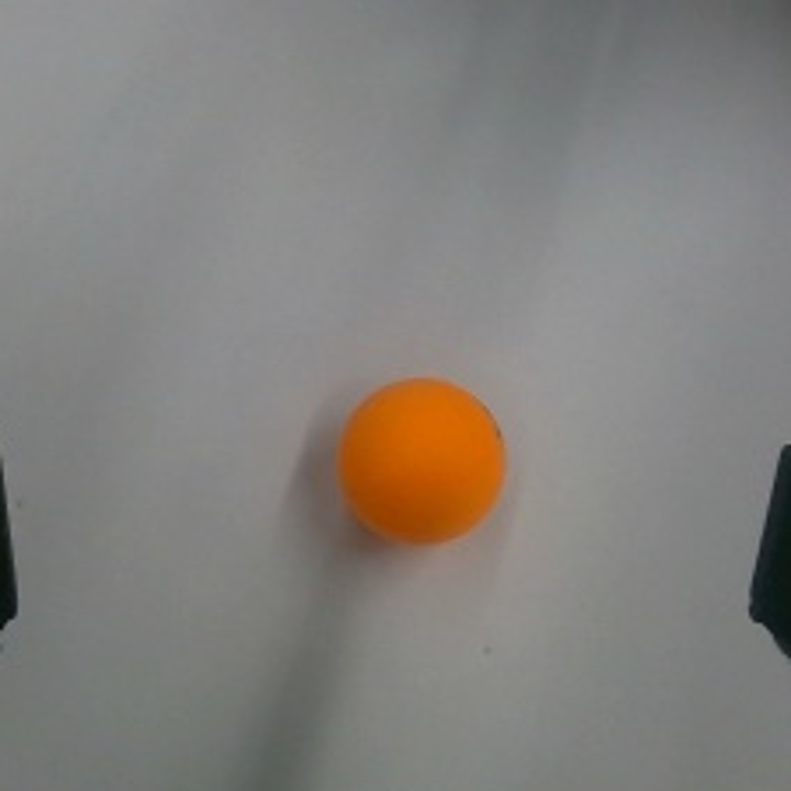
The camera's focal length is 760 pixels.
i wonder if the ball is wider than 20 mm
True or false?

true

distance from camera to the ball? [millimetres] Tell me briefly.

Somewhere near 171 mm.

